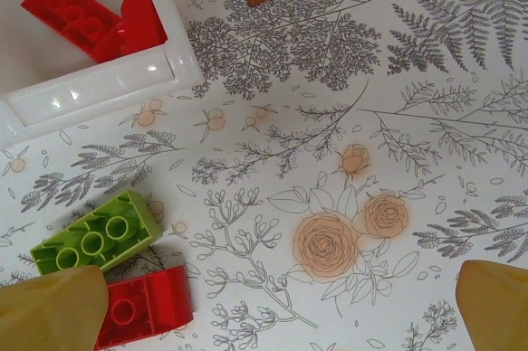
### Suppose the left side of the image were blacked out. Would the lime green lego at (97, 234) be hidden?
yes

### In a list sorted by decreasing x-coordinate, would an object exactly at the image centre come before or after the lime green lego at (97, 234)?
before

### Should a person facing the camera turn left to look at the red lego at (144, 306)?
no

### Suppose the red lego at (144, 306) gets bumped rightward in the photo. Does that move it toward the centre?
yes

